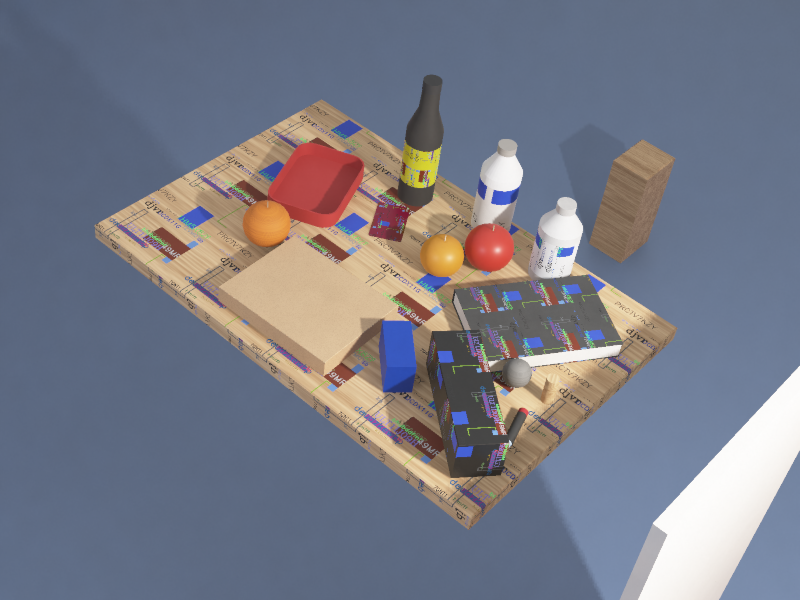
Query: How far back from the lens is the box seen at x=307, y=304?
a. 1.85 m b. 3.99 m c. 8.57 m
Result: a
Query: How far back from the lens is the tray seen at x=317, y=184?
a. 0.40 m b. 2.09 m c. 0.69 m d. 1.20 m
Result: b
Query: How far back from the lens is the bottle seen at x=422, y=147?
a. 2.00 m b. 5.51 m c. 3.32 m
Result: a
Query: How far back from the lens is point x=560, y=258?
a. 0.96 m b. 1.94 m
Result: b
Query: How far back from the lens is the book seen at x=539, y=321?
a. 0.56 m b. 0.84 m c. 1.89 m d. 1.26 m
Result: c
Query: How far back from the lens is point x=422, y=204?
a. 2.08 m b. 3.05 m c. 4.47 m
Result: a
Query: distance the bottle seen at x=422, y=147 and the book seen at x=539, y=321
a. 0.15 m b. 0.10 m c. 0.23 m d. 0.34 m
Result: d
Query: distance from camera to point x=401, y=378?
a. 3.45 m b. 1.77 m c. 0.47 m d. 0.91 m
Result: b
